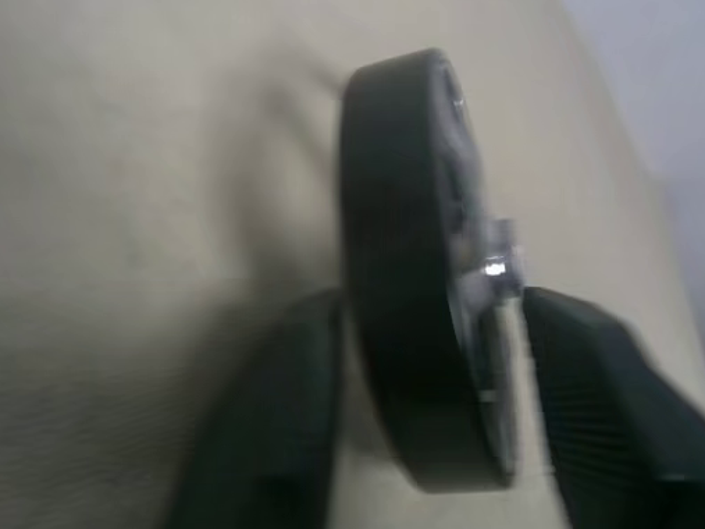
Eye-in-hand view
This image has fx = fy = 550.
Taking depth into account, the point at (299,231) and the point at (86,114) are 4.9 centimeters apart.
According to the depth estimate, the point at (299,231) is 12.3 centimeters from the camera.
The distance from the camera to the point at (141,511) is 7.7 centimeters.
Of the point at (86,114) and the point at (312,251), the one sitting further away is the point at (312,251).
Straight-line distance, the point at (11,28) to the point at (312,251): 6.8 centimeters.
